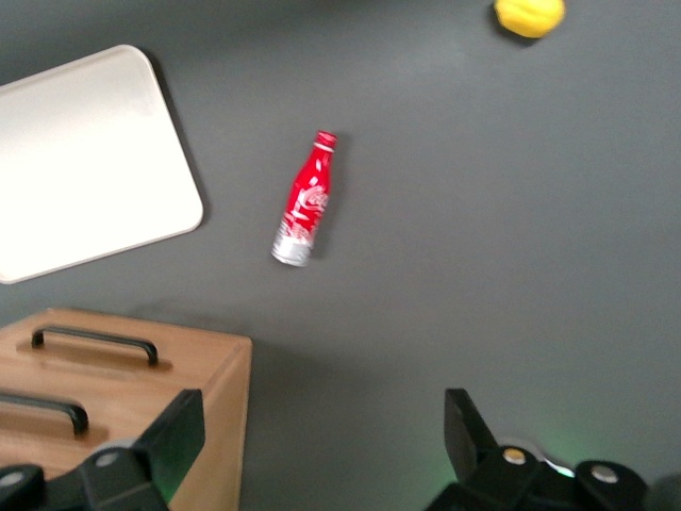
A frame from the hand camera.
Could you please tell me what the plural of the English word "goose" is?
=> Geese
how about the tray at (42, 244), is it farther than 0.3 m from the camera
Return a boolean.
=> True
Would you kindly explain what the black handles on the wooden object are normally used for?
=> They are normally used for pulling drawers open and pushing them shut.
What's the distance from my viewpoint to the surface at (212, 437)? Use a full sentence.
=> Relative to the camera, the surface at (212, 437) sits at a depth of 0.50 m.
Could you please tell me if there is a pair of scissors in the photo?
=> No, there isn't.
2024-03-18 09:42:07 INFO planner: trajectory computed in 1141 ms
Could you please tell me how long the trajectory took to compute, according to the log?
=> 1141 ms
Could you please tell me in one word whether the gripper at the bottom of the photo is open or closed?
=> Open
